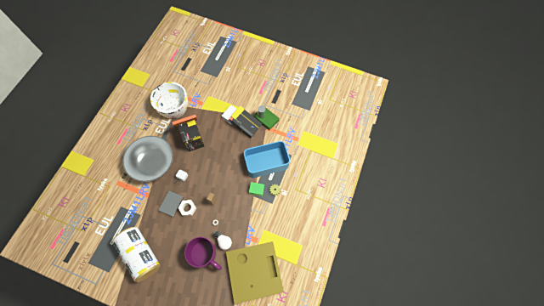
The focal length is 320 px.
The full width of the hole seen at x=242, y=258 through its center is 1.0in.
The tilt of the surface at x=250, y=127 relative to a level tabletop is 15°.
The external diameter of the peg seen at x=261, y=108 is 0.9in.
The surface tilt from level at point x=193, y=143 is 89°.
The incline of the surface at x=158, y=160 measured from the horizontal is 1°.
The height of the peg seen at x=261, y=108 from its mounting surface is 1.5in.
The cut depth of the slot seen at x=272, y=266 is 0.7in.
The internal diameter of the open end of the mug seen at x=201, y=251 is 2.7in.
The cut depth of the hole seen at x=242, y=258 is 0.4in.
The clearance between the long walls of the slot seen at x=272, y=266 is 0.7in.
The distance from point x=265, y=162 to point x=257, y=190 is 3.7in.
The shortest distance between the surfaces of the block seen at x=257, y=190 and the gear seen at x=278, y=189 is 0.6in.
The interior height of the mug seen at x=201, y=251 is 2.3in.
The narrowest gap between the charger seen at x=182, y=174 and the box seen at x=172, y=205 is 0.9in.
